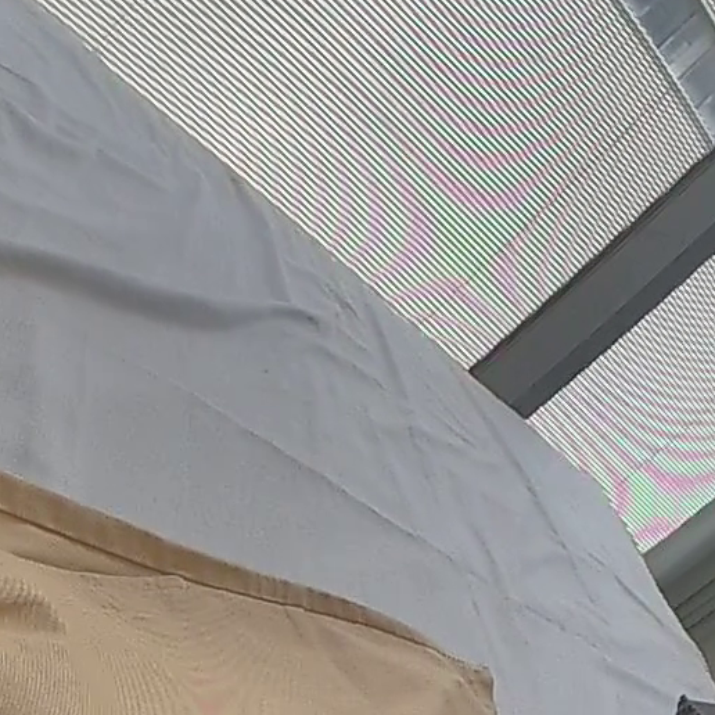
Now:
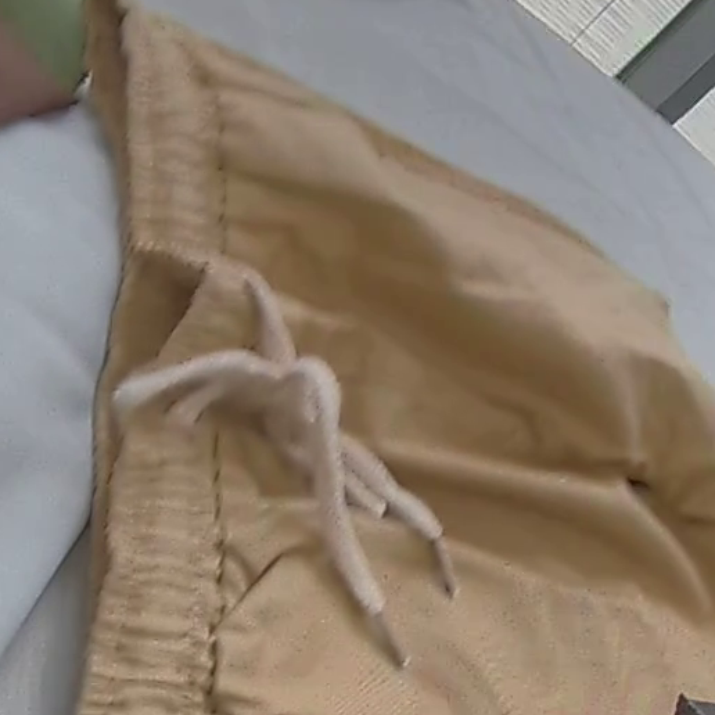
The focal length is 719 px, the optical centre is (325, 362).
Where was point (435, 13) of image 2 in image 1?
[280, 336]
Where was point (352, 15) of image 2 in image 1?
[175, 360]
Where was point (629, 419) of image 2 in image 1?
out of view
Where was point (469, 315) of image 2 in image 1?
out of view
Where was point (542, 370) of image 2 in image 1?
out of view
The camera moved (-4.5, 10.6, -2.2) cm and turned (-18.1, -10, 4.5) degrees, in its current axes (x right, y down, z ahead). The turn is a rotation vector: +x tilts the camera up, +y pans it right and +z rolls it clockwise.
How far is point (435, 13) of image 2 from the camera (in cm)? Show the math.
Same point in image 1: (280, 336)
Lens distortion: too large to triangulate
Depth ≈ 66.4 cm
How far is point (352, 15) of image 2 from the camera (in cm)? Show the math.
Same point in image 1: (175, 360)
Lens distortion: too large to triangulate
Depth ≈ 51.0 cm
